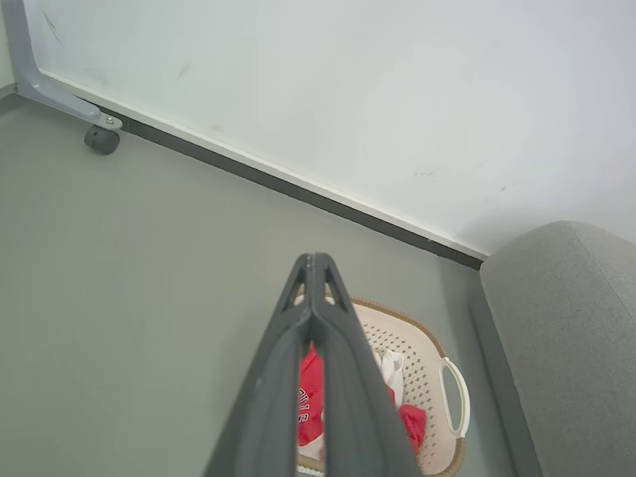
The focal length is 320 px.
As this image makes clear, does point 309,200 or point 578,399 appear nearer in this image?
point 578,399

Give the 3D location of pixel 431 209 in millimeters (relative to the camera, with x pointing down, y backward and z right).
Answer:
(-72, -824, 284)

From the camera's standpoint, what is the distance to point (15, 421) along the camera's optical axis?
34.3cm

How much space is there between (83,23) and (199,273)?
52.1 cm

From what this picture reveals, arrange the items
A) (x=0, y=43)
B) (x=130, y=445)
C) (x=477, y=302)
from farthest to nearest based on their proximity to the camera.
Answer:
(x=477, y=302), (x=0, y=43), (x=130, y=445)

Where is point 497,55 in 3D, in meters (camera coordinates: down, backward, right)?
(-0.327, -0.588, 0.319)

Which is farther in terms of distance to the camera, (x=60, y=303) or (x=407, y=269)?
(x=407, y=269)

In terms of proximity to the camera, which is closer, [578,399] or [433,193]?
[578,399]

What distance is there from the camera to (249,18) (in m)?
0.577

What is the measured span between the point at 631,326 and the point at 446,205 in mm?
427

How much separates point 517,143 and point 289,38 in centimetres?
51.0

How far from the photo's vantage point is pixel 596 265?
56.5 centimetres

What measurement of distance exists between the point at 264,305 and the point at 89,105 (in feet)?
1.748

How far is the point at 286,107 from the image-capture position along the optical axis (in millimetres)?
677

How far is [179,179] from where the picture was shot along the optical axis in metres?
0.704

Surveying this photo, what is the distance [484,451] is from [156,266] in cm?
69.0

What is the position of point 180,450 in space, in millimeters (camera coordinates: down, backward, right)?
(275, -397, -179)

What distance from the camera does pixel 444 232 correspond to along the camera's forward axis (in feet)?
2.857

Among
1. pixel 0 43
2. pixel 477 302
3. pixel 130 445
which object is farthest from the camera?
pixel 477 302

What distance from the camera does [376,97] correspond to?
0.652 metres

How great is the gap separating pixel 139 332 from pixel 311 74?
1.796 feet

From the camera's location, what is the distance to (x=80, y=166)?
2.016 feet

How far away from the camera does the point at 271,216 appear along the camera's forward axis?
0.749 m
